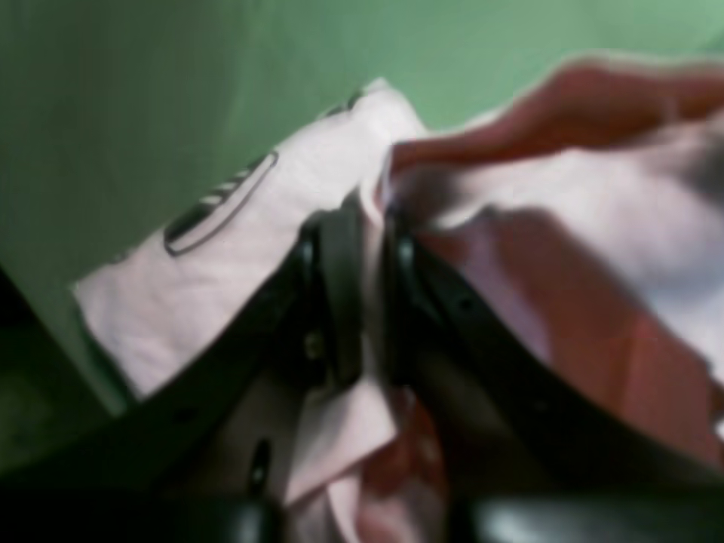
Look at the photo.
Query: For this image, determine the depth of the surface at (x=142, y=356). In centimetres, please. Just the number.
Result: 20.1
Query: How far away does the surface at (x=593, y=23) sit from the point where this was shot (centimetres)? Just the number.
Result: 26.6
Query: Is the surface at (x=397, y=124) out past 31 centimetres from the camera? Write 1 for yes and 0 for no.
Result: 0
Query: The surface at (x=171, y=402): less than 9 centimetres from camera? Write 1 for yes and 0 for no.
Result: 1
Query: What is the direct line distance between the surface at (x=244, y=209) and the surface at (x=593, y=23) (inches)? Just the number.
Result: 10.0
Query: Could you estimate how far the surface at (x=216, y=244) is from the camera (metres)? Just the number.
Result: 0.207
